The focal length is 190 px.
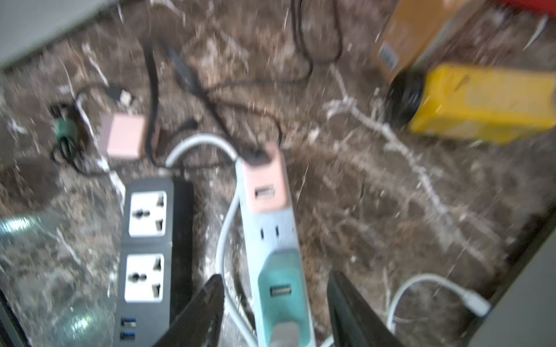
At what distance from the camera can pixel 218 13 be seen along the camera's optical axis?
233 mm

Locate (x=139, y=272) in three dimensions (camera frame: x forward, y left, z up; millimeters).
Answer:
(165, 117, -80)

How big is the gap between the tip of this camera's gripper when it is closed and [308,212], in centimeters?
9.8

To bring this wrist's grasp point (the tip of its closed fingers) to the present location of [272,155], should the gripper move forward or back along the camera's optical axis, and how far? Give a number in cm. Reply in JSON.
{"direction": "forward", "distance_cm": 3.0}

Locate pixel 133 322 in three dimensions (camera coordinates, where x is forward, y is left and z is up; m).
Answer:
(0.159, 0.117, -0.115)

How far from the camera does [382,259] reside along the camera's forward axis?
175mm

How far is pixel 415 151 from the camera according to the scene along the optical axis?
0.611 feet

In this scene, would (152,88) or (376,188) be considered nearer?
(376,188)

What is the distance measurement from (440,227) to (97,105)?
382 millimetres

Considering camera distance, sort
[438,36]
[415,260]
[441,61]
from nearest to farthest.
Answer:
1. [438,36]
2. [415,260]
3. [441,61]

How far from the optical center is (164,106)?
22.1 centimetres

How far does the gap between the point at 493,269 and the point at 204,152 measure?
0.282 m

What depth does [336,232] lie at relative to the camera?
18.2 cm

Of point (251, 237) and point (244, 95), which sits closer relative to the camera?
point (251, 237)

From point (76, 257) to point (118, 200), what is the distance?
69 millimetres

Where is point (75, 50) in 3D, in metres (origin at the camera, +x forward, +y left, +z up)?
(0.247, 0.256, 0.144)

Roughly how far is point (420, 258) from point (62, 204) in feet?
1.213

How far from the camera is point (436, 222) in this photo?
175mm

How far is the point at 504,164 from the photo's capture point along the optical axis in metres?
0.177

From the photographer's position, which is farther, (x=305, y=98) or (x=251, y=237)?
(x=305, y=98)

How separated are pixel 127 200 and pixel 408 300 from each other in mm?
262

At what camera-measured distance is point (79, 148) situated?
0.730 feet

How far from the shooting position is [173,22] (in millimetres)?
238

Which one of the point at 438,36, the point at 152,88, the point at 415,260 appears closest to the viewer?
the point at 438,36

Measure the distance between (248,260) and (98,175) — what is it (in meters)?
0.196

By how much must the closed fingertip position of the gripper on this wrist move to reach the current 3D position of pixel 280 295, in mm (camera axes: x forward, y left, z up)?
(15, -1, -15)

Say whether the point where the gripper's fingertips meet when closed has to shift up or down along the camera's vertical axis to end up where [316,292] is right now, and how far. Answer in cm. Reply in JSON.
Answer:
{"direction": "down", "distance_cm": 5.1}
